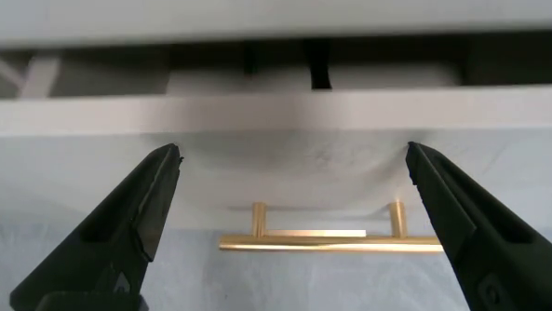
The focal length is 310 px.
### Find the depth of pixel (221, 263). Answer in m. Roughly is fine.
0.56 m

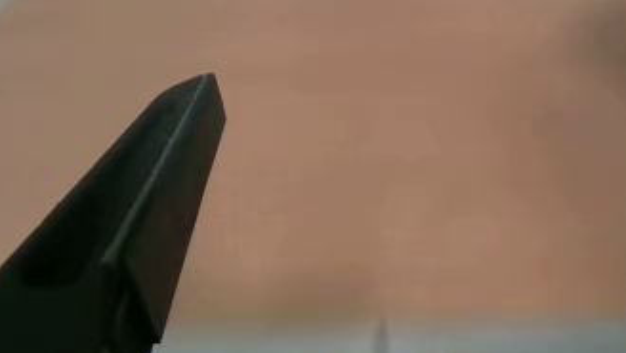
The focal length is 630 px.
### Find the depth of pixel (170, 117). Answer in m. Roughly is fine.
0.12 m

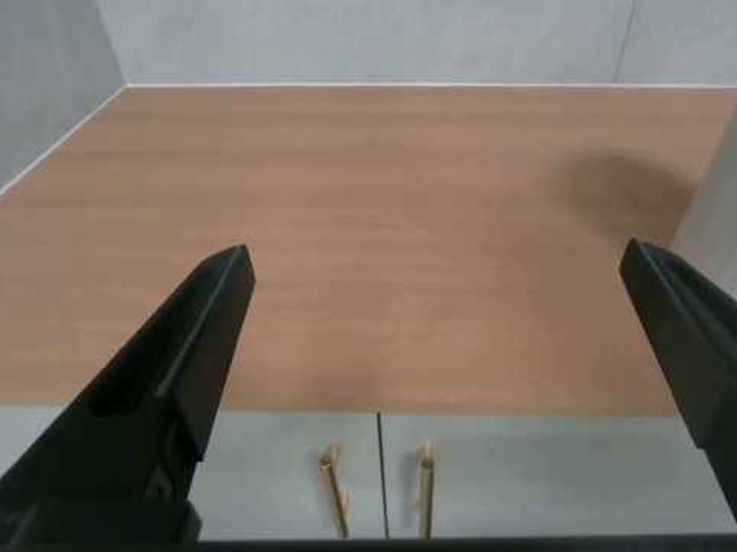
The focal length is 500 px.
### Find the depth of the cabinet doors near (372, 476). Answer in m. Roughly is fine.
0.38 m

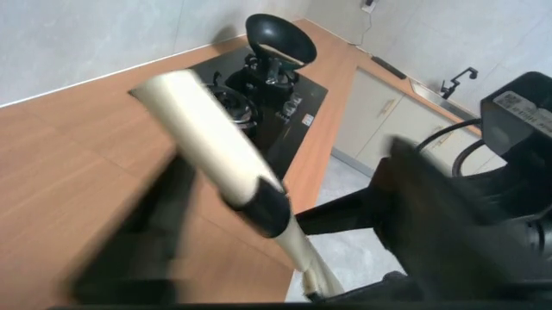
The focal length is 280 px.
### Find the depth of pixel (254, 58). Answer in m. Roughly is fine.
0.88 m

